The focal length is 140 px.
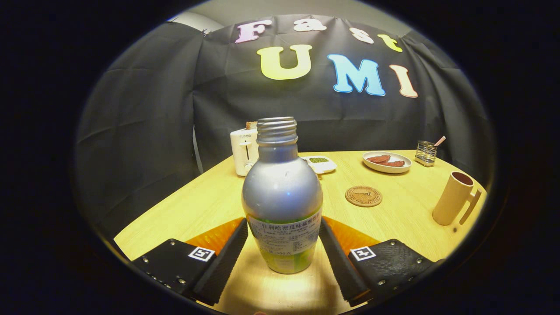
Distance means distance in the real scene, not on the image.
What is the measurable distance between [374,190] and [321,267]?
9.18 inches

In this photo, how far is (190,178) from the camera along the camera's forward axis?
2.319ft

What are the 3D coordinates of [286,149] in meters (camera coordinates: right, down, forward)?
(0.002, -0.011, 0.099)

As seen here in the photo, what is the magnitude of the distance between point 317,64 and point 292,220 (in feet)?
2.690

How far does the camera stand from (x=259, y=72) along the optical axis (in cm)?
60.8

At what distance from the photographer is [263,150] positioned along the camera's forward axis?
0.101 metres

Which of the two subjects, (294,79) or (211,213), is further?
(294,79)

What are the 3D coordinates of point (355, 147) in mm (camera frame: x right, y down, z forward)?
(379, -99, 698)

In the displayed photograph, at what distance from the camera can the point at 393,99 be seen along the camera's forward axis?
58.2 centimetres

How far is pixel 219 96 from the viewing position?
666mm

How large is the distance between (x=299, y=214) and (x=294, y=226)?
1.3 centimetres

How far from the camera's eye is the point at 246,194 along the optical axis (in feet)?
0.332

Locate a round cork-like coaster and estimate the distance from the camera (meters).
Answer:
(363, 196), 0.271 meters

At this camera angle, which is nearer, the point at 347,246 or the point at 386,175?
the point at 347,246

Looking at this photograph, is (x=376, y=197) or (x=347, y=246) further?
(x=376, y=197)

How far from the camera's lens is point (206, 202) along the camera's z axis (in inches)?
12.17

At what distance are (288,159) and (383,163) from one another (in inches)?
18.18

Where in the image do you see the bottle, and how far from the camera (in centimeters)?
(282, 197), 9.1 centimeters

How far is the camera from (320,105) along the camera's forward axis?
2.121 ft

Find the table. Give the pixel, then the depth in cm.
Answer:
(196, 206), 29.1 cm

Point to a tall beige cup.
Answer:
(453, 198)
